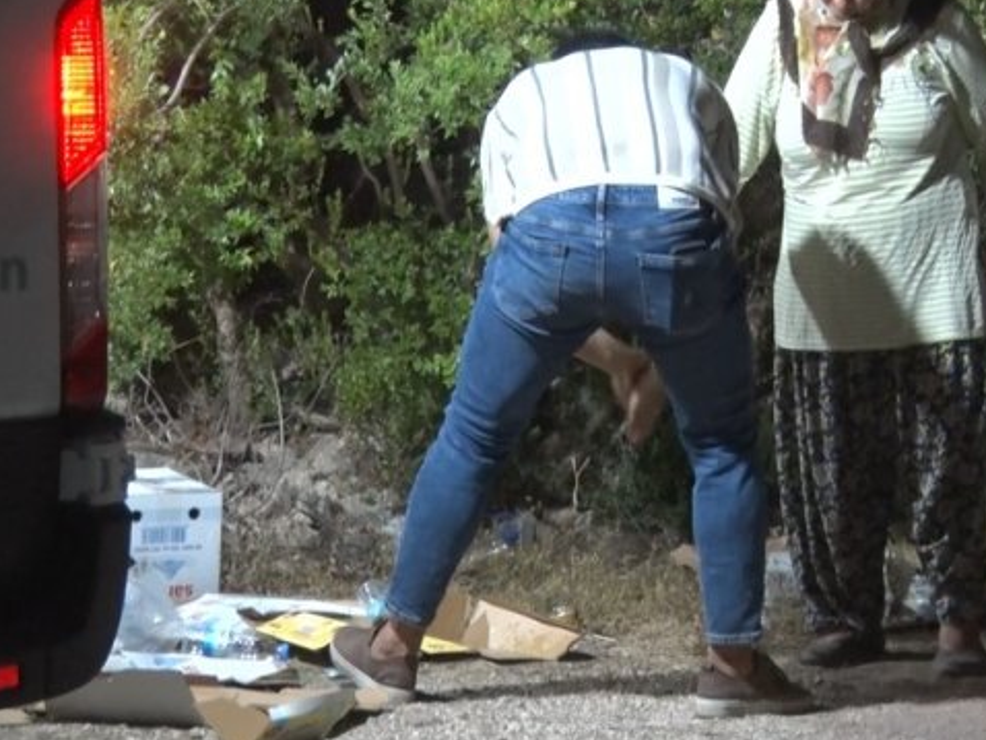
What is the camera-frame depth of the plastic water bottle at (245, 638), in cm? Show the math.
Edge pixels: (190, 643), (288, 648)
Physical size across the view ~ 24.1 cm
Size in pixels = sqrt((288 - 190)**2 + (648 - 643)**2) = 98 px
Focal length ~ 2650 px
Depth = focal length * physical size / size in pixels = 2650 * 24.1 / 98 = 651.7 cm
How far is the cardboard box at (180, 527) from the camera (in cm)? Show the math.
Edge pixels: (173, 469), (174, 604)
Physical size across the view ~ 36.1 cm
Size in pixels = sqrt((174 - 173)**2 + (604 - 469)**2) = 135 px
Depth = focal length * physical size / size in pixels = 2650 * 36.1 / 135 = 708.6 cm
